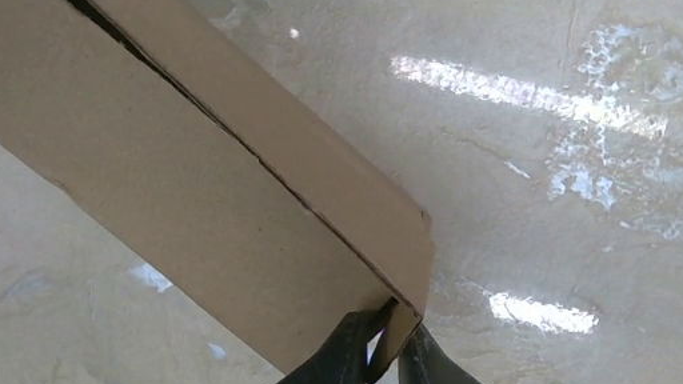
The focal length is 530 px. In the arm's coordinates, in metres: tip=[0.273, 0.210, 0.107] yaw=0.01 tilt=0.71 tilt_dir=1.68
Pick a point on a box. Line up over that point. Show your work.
Box: pixel (84, 64)
Spot straight below the gripper: (381, 323)
Gap right in the picture ≈ -0.077 m
Gap up in the picture ≈ 0.070 m
Picture right, in the arm's axes = (cos(yaw), sin(yaw)) = (cos(0.01), sin(0.01)) = (1.000, 0.010)
Picture up, in the arm's axes = (-sin(yaw), cos(yaw)) = (-0.010, 1.000)
Move = gap right × picture right + gap up × picture up = -0.077 × (1.000, 0.010) + 0.070 × (-0.010, 1.000) = (-0.078, 0.069) m
Target = tip + move = (0.273, 0.210) + (-0.078, 0.069) = (0.195, 0.279) m
Length of the move = √((-0.078)² + 0.069²) = 0.104 m
Lined up before the move (within 0.02 m)? 0.104 ≥ 0.02, so no
